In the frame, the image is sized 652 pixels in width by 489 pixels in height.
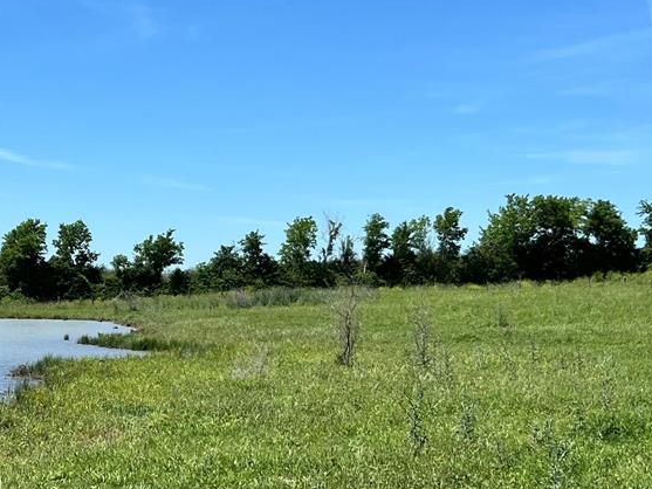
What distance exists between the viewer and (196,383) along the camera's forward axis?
21550 millimetres

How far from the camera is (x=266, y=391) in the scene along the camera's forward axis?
1961 centimetres

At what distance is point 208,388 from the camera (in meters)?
20.3

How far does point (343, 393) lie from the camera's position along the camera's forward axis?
18.6m

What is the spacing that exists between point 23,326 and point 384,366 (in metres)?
40.9

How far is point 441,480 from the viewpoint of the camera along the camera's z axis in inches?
456

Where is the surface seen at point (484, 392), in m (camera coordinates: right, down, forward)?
(3.42, 3.19, 18.16)

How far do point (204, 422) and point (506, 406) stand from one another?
5952 mm

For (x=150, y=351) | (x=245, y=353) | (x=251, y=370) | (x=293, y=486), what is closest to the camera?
(x=293, y=486)

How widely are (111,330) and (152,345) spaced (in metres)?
16.3

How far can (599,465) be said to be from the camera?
12197 mm

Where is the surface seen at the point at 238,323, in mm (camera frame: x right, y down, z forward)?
(-4713, 4206, 44263)

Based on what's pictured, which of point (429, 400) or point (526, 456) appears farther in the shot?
point (429, 400)

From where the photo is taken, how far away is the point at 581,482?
36.8 ft

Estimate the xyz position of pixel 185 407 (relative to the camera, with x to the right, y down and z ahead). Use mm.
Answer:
(-3009, 3475, 17815)

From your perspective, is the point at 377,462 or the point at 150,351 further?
the point at 150,351

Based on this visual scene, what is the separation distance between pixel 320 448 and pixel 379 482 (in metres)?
2.15

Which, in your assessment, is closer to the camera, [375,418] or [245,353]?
[375,418]

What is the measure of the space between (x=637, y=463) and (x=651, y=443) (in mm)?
1594

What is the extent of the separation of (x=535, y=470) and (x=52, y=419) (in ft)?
34.7

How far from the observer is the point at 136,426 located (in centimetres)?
1612

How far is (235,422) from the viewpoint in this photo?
1587 centimetres

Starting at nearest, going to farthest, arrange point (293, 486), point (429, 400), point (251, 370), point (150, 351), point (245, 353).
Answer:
point (293, 486), point (429, 400), point (251, 370), point (245, 353), point (150, 351)
